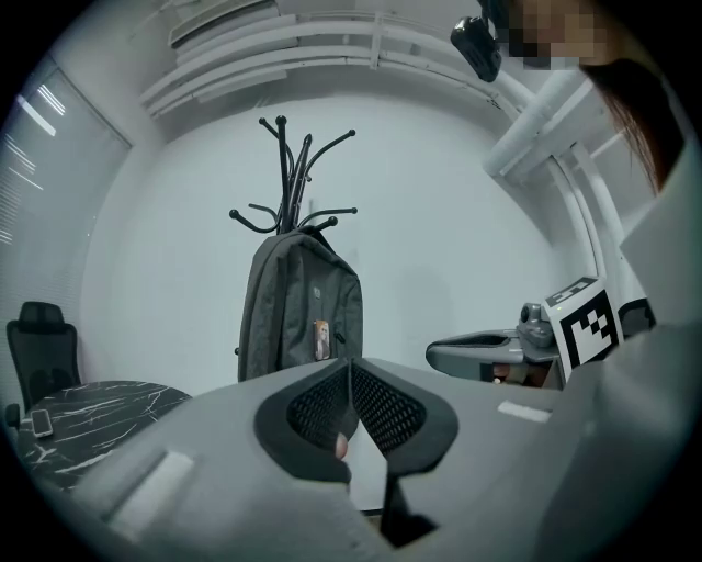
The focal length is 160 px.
<question>Is point column 488, row 210 farther from the camera than the backpack? Write 1 for yes and 0 for no. Write "not visible" for anything that's not in the picture.</question>
<answer>1</answer>
<question>Give me the range from the camera to point column 235, row 225. No need to be exact. Don't use digits.</question>
<answer>twenty-five inches</answer>
